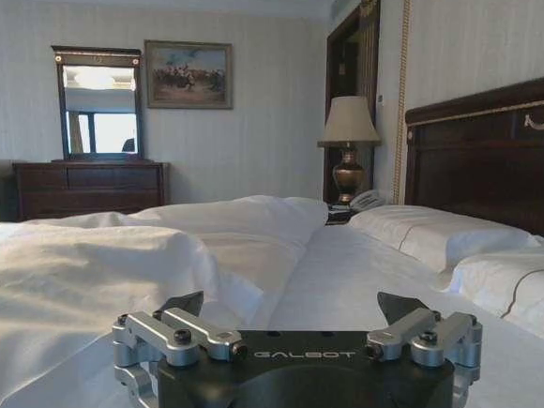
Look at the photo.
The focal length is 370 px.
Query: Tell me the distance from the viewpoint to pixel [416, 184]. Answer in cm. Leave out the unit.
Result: 203.1
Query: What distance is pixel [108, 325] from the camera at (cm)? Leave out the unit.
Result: 28.4
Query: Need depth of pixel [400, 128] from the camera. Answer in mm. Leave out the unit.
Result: 2273
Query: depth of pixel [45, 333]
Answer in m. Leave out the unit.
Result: 0.252
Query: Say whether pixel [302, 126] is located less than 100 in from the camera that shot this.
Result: No.
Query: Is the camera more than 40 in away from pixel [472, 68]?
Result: Yes.
